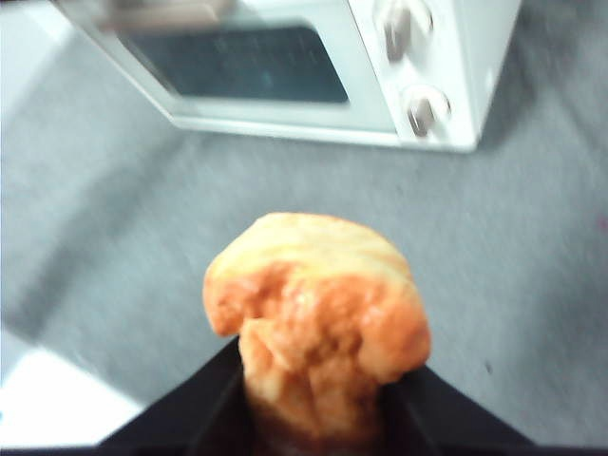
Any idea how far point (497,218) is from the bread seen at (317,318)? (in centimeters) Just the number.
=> 30.4
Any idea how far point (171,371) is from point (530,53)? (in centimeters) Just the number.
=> 44.5
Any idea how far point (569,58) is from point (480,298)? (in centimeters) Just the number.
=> 23.5
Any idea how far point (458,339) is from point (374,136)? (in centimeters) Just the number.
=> 18.7
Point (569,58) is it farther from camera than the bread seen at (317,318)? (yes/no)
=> yes
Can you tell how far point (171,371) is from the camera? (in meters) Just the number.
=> 0.399
